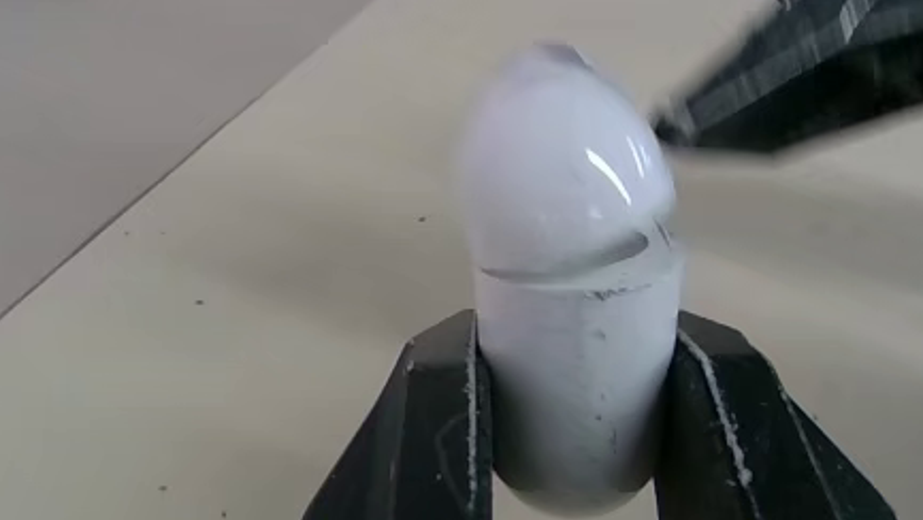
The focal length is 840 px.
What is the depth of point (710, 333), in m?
0.08
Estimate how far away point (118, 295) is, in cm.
23.8
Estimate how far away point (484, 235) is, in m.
0.08
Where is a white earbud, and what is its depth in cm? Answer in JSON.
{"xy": [563, 175], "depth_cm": 7.3}
